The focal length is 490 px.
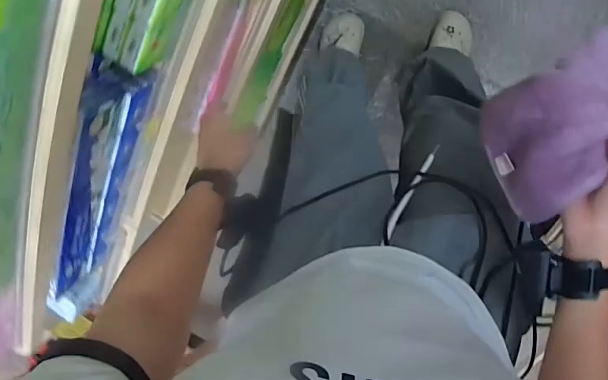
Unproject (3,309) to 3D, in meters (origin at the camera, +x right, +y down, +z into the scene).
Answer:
(-0.308, 0.143, 0.434)

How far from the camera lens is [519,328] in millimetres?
490

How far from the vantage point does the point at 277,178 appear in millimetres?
664

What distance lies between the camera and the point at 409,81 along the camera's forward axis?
3.720 ft

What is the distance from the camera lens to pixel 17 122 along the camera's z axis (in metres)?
0.300

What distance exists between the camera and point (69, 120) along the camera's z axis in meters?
0.340

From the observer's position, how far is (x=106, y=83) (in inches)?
19.13

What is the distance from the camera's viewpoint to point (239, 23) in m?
0.704

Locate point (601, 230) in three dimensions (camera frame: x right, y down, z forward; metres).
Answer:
(0.270, 0.051, 0.383)

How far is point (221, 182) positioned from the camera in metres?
0.549

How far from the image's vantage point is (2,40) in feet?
0.795
